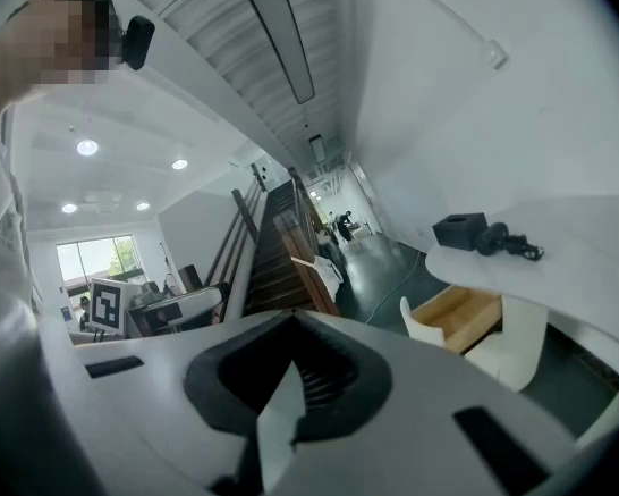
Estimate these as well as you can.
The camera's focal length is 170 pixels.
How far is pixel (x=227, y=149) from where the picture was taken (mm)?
5459
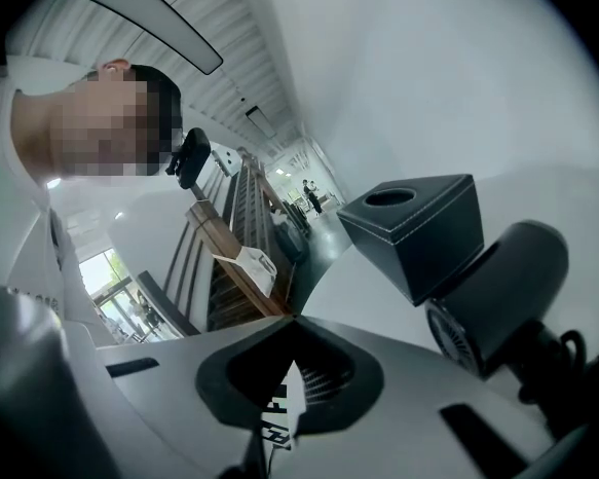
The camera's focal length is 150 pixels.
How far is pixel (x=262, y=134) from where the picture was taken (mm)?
3063
